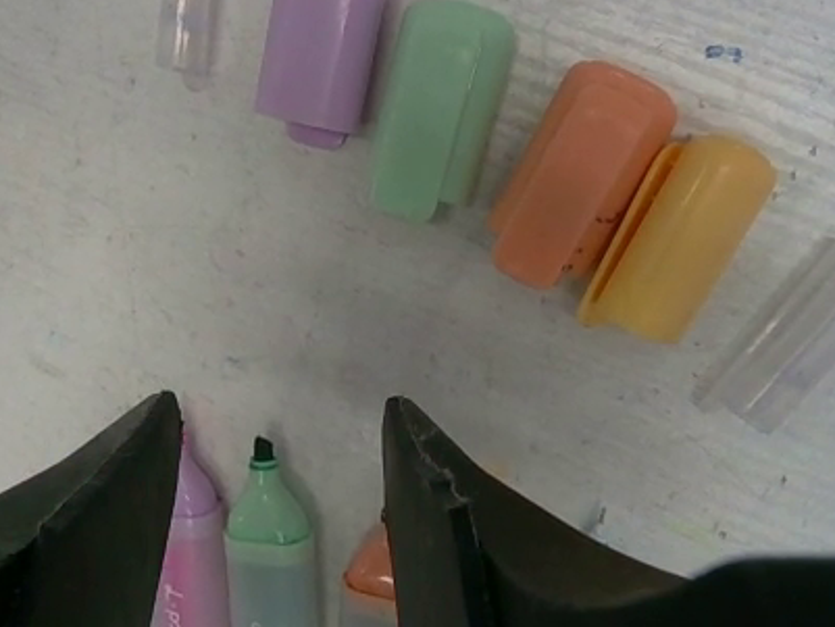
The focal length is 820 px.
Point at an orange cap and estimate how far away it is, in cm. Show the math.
Pixel: (606, 121)
Edge pixels: (523, 280), (633, 75)
Size in the image = √((633 - 523)² + (280 - 75)²) = 233 px
Real size ≈ 4.5 cm
Distance from the camera = focal length · real size / size in the image = 820 · 4.5 / 233 = 15.8 cm
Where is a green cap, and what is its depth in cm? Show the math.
Pixel: (459, 44)
Edge pixels: (412, 220), (466, 2)
Size in the image = √((466 - 412)² + (220 - 2)²) = 225 px
Real size ≈ 4.5 cm
Distance from the camera = focal length · real size / size in the image = 820 · 4.5 / 225 = 16.4 cm
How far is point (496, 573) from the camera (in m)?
0.074
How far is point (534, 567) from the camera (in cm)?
7.5
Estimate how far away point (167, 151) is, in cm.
20.6
